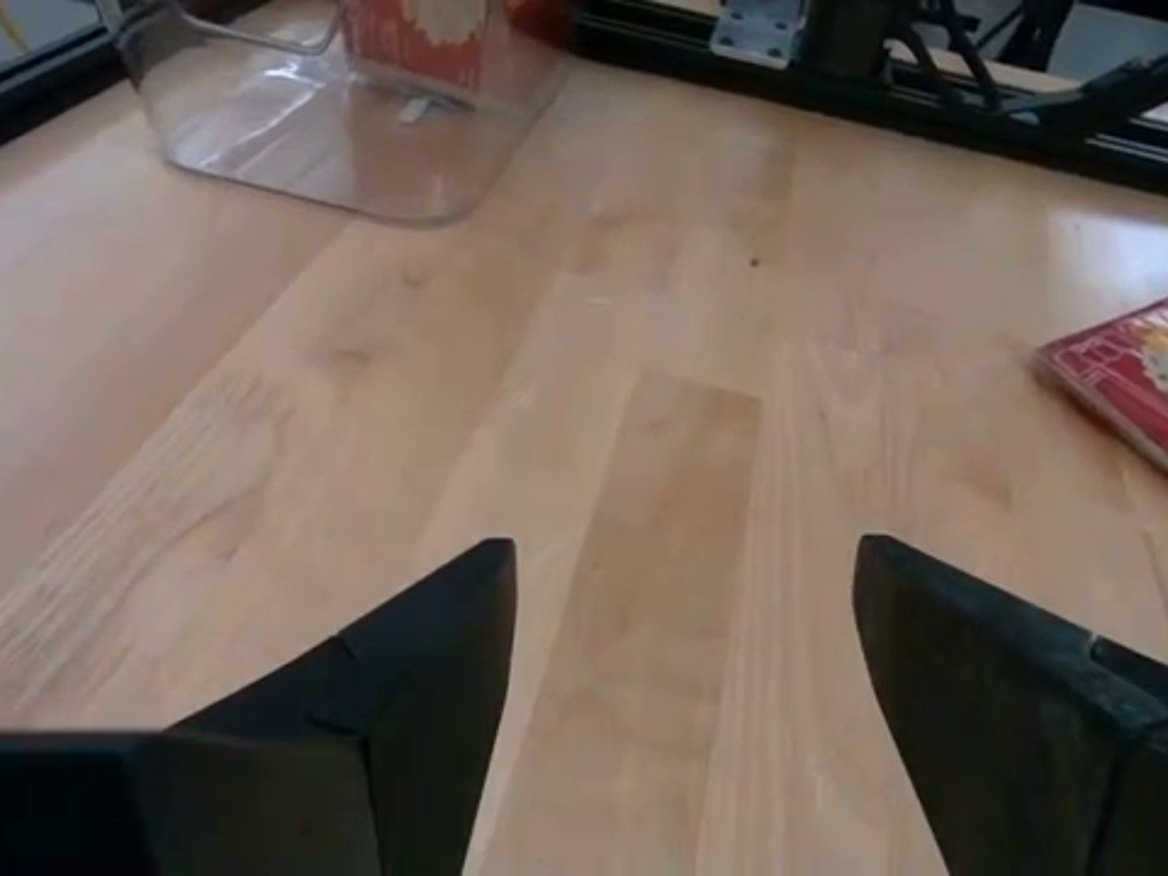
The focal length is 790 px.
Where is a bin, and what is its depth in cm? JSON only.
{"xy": [319, 122], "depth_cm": 38.9}
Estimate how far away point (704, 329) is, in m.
0.322
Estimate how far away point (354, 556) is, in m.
0.225
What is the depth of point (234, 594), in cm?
21.1
